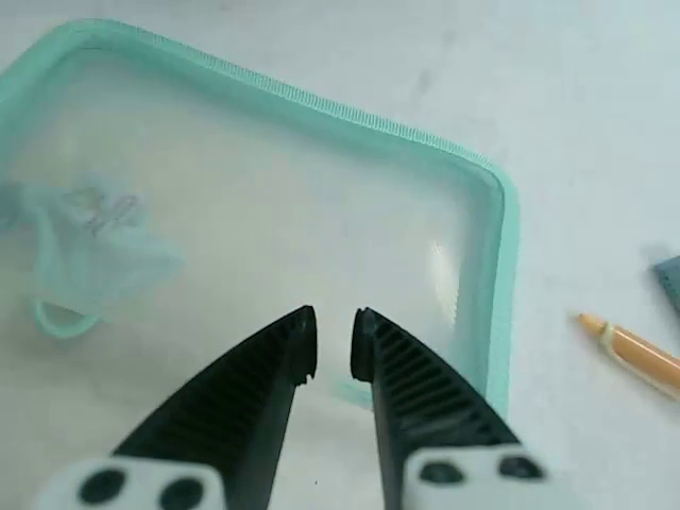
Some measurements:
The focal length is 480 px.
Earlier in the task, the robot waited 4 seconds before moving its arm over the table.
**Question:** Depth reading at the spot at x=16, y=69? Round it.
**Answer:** Looking through the camera, the spot at x=16, y=69 is about 22 centimetres away.

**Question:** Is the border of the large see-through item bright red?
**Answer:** No, it's teal.

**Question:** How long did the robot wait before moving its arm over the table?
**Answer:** The robot waited 4 seconds.

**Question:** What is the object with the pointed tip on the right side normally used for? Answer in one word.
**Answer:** Writing

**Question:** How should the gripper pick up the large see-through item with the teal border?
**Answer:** Pinch it gently by its teal edge, since it looks thin and flexible.

